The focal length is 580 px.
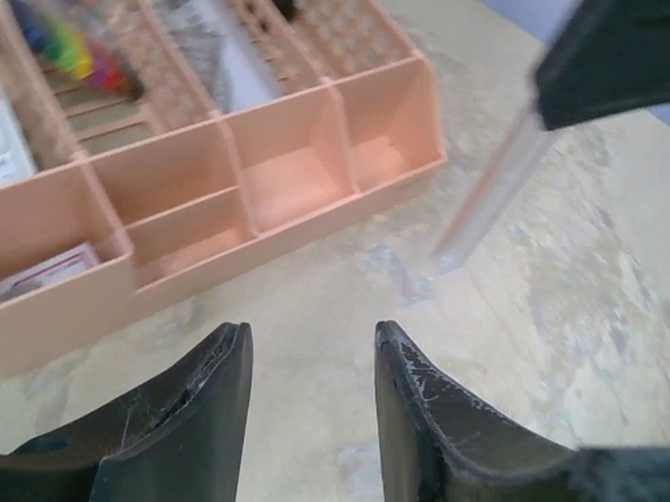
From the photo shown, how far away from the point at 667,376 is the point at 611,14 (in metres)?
0.380

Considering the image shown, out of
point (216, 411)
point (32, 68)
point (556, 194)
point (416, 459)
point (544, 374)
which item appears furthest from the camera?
point (556, 194)

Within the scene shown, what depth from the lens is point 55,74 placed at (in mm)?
407

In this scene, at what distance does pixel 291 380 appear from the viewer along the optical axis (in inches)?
14.38

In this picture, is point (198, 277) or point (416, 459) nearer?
point (416, 459)

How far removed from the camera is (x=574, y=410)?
40.4 centimetres

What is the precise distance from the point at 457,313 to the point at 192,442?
1.147 ft

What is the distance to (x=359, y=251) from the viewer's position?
0.424 meters

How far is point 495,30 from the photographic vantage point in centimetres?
59.5

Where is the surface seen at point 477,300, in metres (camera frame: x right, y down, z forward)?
(0.106, 0.037, 0.428)

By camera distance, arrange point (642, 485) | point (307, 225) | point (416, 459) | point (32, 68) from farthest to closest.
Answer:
point (307, 225)
point (32, 68)
point (416, 459)
point (642, 485)

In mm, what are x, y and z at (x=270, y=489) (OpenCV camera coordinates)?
(-37, 136, 332)

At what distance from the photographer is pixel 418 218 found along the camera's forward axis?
0.452 meters

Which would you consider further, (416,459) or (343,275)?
(343,275)

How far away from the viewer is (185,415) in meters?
0.086

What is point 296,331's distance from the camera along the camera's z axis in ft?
1.254

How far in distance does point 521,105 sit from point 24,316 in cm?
45.9

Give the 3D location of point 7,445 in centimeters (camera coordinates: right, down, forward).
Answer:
(-17.6, 10.4, 31.1)

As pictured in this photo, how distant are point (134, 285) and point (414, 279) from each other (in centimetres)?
20.0

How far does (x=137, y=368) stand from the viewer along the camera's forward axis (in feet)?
1.138

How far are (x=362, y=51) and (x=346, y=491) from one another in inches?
12.81

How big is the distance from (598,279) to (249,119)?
308 mm

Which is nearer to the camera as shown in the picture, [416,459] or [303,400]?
[416,459]
